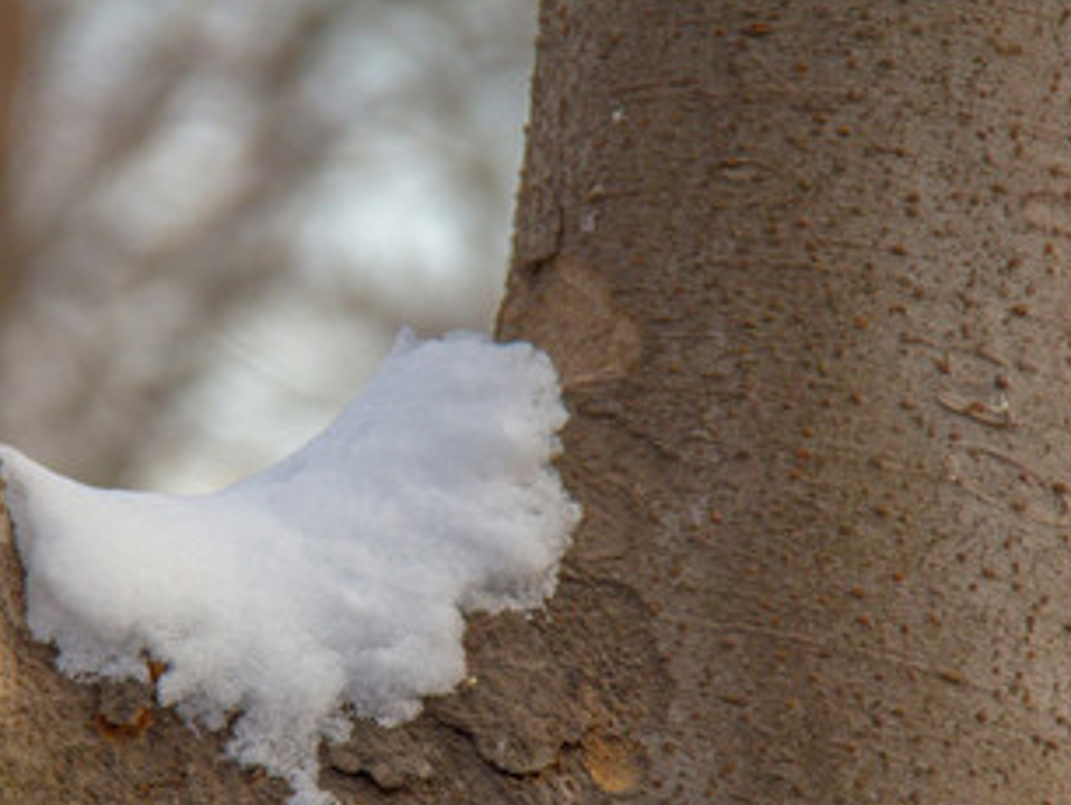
| the small snow chunk at (313, 558) distance from lens (cm) | 63 |
| the surface at (880, 659) depth (from camera) (cm) | 59 |
| estimated depth of the surface at (1058, 40) (cm) | 61 |
